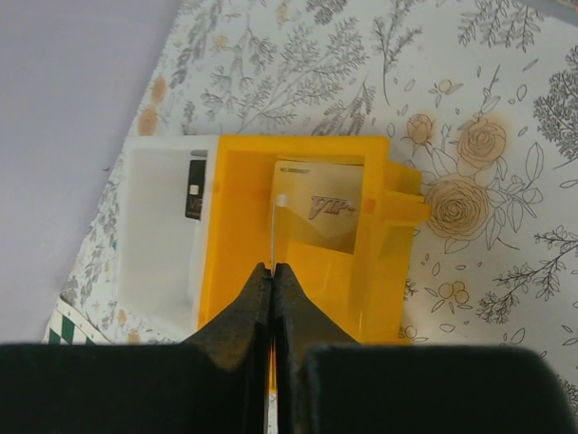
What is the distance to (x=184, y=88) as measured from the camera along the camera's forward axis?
0.429 meters

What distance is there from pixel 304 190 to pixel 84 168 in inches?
13.62

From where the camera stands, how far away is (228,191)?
0.892 ft

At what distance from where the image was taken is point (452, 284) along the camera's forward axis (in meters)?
0.255

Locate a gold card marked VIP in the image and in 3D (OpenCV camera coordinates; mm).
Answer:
(325,216), at (23, 0, 266)

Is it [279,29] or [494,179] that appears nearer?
[494,179]

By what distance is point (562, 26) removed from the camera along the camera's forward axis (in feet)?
0.741

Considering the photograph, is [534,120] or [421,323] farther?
[421,323]

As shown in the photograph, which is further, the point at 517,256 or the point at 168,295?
the point at 168,295

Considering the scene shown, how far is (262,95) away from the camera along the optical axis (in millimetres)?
359

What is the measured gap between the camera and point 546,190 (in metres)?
0.227

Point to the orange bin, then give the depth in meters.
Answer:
(235, 227), 0.281 meters

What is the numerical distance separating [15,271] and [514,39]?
23.67 inches

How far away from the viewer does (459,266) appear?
9.94 inches

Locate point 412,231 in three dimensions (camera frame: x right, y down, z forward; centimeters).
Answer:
(7.8, 0.9, 26.5)

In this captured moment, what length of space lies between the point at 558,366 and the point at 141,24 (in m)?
0.460

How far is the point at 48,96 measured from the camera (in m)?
0.416

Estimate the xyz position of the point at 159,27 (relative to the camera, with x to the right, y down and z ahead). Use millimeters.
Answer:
(-141, -206, 442)

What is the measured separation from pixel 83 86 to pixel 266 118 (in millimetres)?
221
